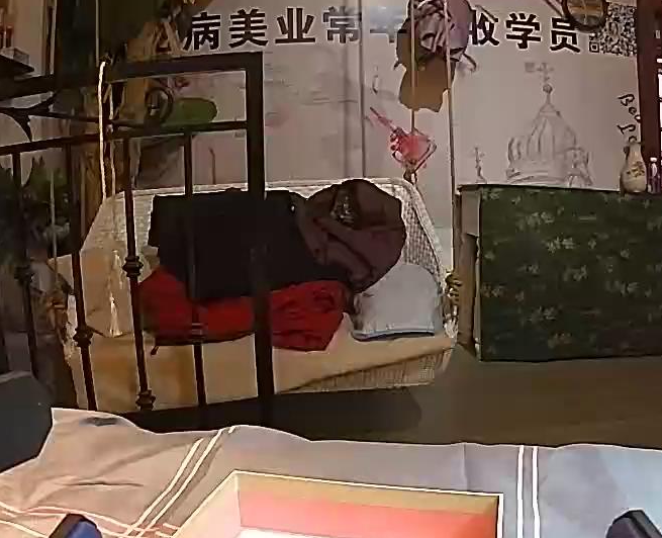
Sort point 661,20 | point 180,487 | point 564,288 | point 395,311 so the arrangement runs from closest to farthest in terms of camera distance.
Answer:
point 180,487, point 395,311, point 564,288, point 661,20

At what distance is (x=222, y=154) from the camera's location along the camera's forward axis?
2818 mm

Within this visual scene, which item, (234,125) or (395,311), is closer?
(234,125)

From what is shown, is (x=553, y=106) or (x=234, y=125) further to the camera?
(x=553, y=106)

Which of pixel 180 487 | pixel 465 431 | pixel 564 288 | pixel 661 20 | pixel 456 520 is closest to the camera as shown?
pixel 456 520

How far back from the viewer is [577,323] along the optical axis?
2.512 m

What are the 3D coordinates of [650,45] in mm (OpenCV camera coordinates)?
(1612, -1191, 2752)

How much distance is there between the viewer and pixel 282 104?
2812 millimetres

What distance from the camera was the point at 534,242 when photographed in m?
2.501

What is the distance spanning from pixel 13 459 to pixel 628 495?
1.573 ft

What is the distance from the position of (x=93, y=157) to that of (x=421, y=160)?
1.459 meters

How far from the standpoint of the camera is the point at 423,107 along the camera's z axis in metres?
2.826

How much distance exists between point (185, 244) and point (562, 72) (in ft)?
6.794

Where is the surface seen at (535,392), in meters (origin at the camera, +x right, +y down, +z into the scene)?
(0.754, 0.448, 2.178)

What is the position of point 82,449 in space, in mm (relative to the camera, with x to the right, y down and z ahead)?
(-272, 190, 618)

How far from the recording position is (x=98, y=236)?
1986mm

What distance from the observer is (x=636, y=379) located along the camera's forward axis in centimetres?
222.9

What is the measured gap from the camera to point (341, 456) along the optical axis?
58.4 centimetres

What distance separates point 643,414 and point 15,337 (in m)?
2.333

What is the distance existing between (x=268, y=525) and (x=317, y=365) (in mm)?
1153

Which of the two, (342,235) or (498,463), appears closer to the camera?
(498,463)

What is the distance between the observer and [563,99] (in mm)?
2842

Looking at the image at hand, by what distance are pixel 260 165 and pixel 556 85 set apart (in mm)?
2262
